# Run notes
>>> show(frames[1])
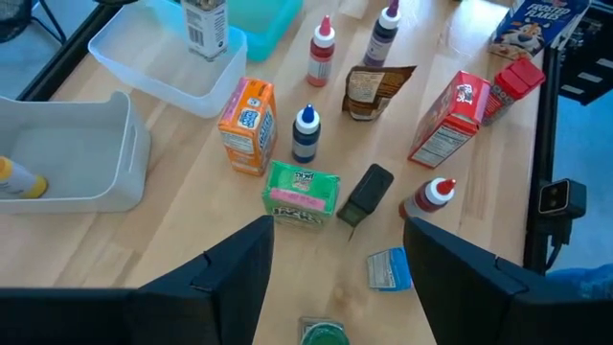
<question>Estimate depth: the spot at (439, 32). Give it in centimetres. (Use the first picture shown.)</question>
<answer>55.4</answer>
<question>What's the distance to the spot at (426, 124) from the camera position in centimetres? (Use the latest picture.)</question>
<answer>43.0</answer>
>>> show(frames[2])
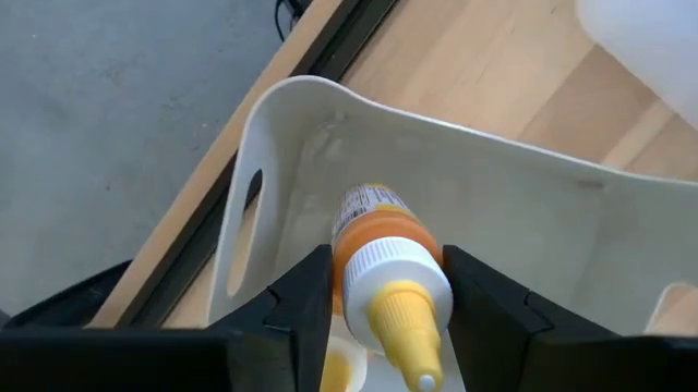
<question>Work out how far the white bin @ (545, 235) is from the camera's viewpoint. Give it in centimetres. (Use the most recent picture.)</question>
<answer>20.4</answer>
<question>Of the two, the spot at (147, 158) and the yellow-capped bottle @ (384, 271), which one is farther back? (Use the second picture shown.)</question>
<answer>spot at (147, 158)</answer>
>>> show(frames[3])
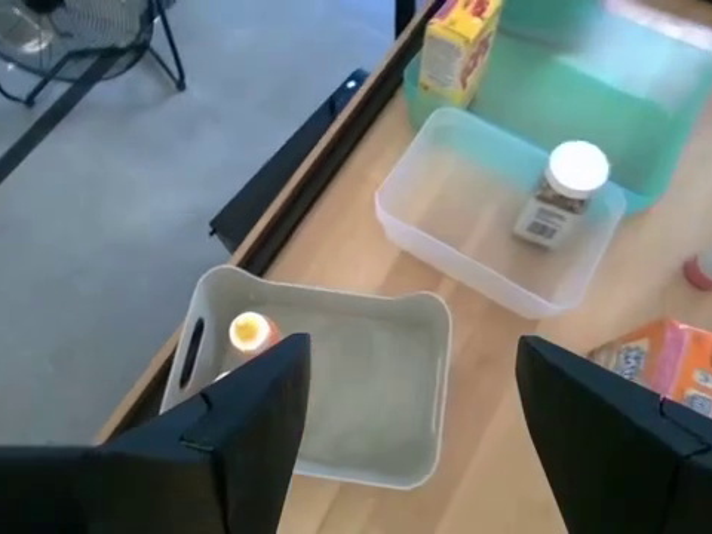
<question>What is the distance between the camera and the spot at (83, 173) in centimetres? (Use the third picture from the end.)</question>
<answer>41.3</answer>
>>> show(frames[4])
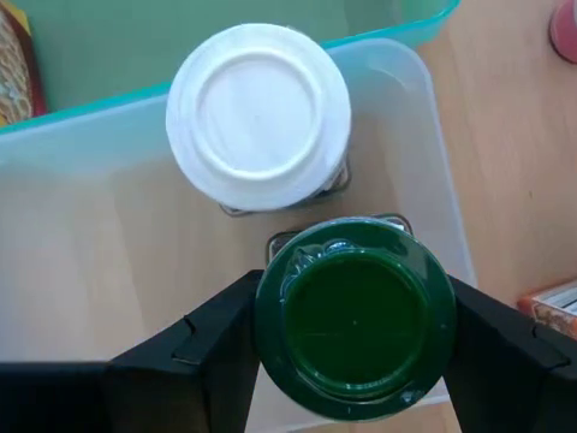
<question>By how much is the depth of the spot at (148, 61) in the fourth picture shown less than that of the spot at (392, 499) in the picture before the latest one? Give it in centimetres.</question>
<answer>17.3</answer>
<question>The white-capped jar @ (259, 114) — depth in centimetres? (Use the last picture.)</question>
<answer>9.2</answer>
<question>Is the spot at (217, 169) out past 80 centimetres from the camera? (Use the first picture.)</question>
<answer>Nope.</answer>
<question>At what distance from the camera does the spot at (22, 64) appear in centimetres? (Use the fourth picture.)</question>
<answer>19.6</answer>
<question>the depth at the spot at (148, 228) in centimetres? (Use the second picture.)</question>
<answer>107.9</answer>
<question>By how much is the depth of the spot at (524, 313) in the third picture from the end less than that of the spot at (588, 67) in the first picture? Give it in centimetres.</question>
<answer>59.2</answer>
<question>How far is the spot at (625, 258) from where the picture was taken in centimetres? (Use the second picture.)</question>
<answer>18.2</answer>
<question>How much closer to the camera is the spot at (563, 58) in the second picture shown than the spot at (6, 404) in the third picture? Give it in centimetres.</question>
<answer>105.9</answer>
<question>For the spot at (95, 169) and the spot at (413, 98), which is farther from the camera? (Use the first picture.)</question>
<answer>spot at (413, 98)</answer>
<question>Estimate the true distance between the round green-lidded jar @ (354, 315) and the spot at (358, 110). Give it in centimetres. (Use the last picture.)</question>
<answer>14.0</answer>
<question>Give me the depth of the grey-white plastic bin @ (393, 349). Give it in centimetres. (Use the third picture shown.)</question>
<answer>42.1</answer>
